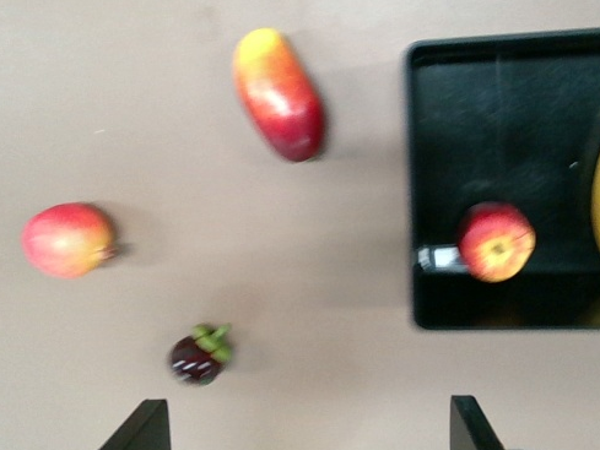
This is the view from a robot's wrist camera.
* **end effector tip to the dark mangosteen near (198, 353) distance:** 39.8 centimetres
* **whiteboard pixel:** no whiteboard in view
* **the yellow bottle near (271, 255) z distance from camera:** no yellow bottle in this image
